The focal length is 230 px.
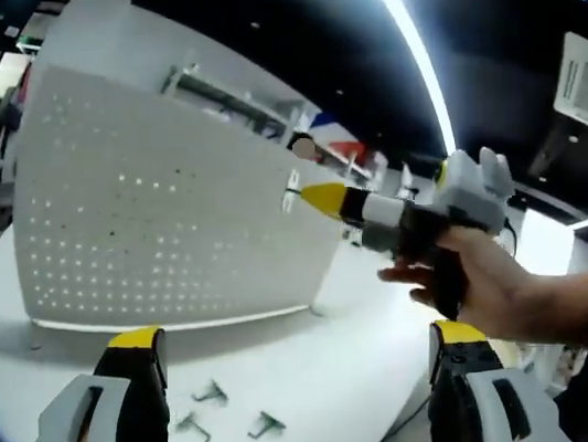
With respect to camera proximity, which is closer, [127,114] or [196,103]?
[127,114]

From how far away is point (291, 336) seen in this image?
48.2 centimetres

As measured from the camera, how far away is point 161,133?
25.6cm

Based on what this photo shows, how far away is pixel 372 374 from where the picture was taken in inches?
15.99

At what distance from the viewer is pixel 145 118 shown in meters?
0.23

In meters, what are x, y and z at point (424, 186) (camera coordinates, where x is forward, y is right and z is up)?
(4.891, 3.068, 0.813)

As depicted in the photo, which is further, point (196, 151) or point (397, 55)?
point (397, 55)

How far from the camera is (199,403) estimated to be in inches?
9.04

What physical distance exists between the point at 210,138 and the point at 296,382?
16.47 inches

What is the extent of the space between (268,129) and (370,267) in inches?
99.64

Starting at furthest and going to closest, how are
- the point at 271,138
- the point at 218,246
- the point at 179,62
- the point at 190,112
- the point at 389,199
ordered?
the point at 271,138 → the point at 179,62 → the point at 218,246 → the point at 190,112 → the point at 389,199

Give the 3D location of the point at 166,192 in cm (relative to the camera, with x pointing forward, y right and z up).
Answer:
(28.9, -17.7, 3.8)

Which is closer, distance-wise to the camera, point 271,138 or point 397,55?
point 397,55

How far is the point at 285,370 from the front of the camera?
36.5 cm

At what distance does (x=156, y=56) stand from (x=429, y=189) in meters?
5.69

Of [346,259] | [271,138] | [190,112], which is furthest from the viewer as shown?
[271,138]

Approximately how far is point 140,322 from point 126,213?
0.627 ft

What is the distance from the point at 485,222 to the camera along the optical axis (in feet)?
0.46

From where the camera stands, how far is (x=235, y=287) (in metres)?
0.44

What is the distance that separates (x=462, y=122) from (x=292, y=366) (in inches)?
146.25

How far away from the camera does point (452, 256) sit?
161mm

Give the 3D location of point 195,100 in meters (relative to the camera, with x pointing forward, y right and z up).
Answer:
(2.249, -1.120, 1.370)

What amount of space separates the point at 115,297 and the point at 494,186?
18.81 inches
